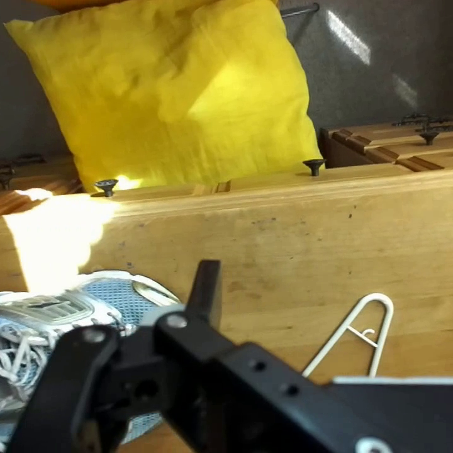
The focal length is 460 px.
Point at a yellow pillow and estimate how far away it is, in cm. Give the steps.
Pixel: (177, 94)
Edges: (46, 97), (309, 97)
Size in pixels = 309 - 46 = 263 px
Real size ≈ 41.1 cm
Depth = focal length · real size / size in pixels = 460 · 41.1 / 263 = 71.9 cm
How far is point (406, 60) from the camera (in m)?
1.22
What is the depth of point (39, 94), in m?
1.18
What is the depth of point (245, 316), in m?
0.55
